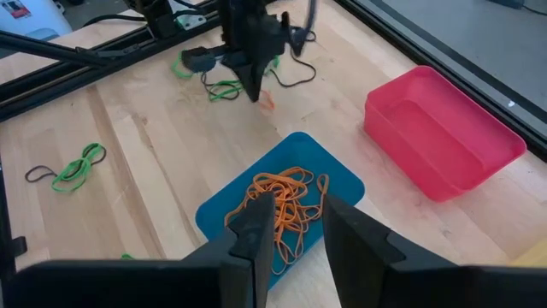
(1) To fix the centring error on the red basket near column 449, row 144, should the camera be rotated left or right?
Solution: right
(2) Which side of centre, left or right, is the only one the red basket near column 449, row 144 is absent from?
Solution: left
